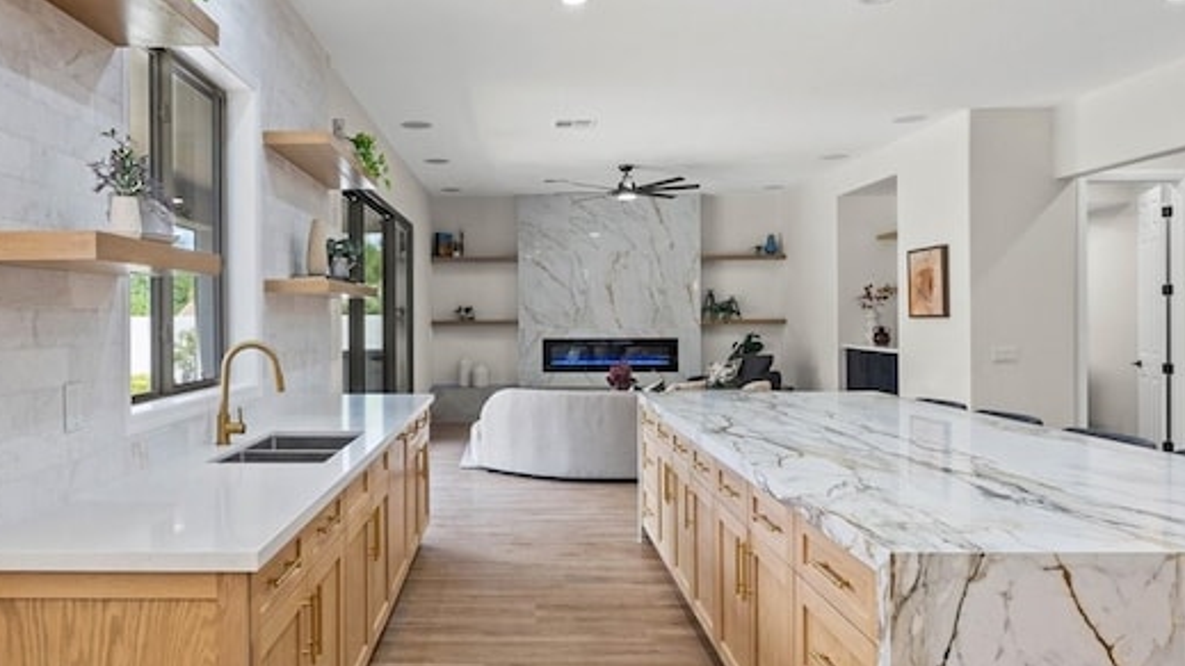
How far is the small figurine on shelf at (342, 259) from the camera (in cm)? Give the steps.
Opposite edges: (345, 237), (345, 280)
True size ≈ 22.5 cm
Apparent size = 280 − 237 = 43 px
Focal length ≈ 840 px
Distance = focal length × true size / apparent size = 840 × 22.5 / 43 = 439.5 cm
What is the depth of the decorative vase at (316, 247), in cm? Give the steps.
Opposite edges: (316, 218), (316, 276)
True size ≈ 28.3 cm
Apparent size = 276 − 218 = 58 px
Distance = focal length × true size / apparent size = 840 × 28.3 / 58 = 409.9 cm
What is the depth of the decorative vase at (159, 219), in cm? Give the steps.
Opposite edges: (153, 197), (153, 240)
True size ≈ 10.9 cm
Apparent size = 240 − 197 = 43 px
Distance = focal length × true size / apparent size = 840 × 10.9 / 43 = 212.9 cm
